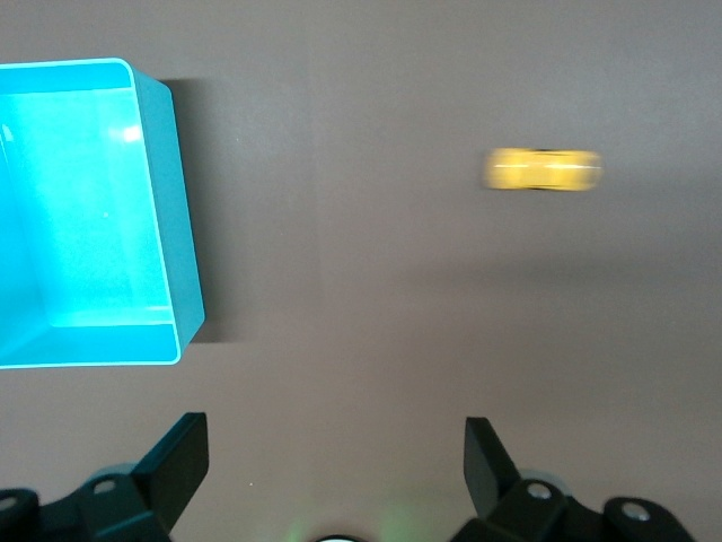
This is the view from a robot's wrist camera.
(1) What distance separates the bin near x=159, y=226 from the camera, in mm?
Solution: roughly 466 millimetres
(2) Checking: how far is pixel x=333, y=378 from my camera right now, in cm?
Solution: roughly 60.9 centimetres
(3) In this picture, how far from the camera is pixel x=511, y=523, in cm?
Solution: roughly 9.1 centimetres
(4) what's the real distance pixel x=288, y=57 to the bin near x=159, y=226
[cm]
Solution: roughly 23.8 centimetres
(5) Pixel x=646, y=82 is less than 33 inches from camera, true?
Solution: yes
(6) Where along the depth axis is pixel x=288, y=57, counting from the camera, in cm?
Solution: roughly 49.5 centimetres
